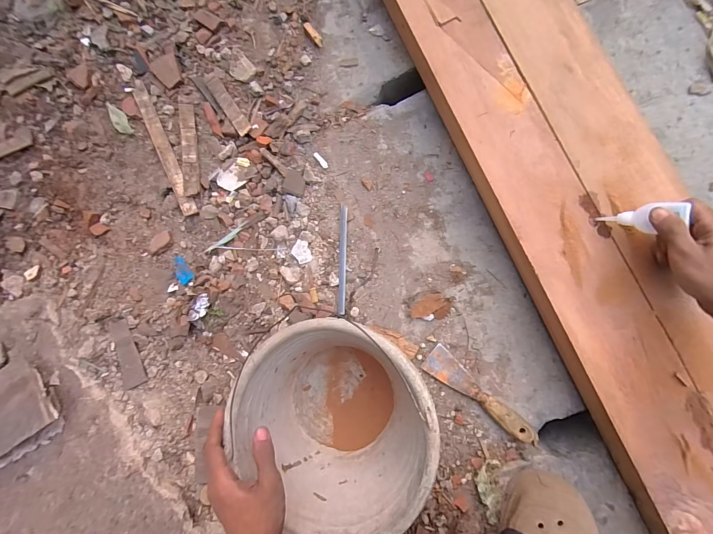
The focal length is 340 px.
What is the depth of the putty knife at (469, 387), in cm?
51.3
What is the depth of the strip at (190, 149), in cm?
60.2
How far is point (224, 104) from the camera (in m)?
0.607
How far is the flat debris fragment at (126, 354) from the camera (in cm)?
56.1
